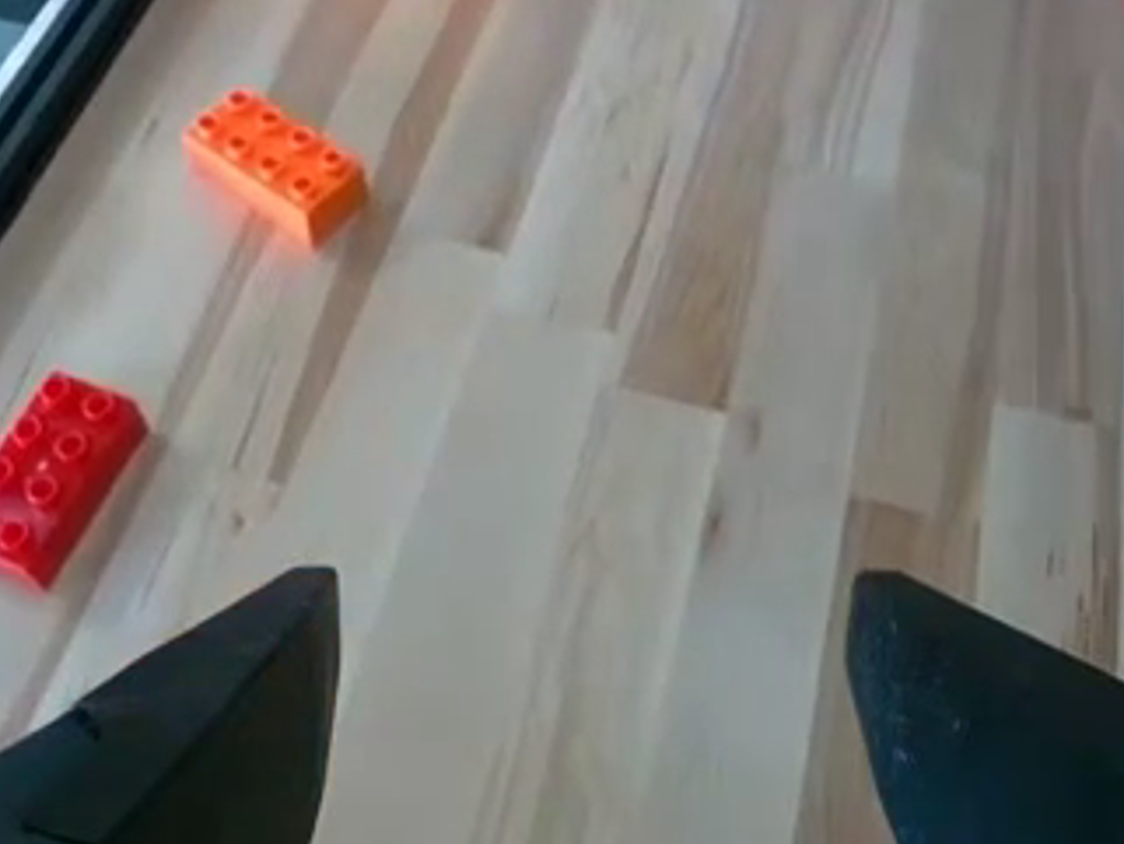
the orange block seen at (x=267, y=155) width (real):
3 centimeters.
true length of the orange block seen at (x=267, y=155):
7 centimeters.
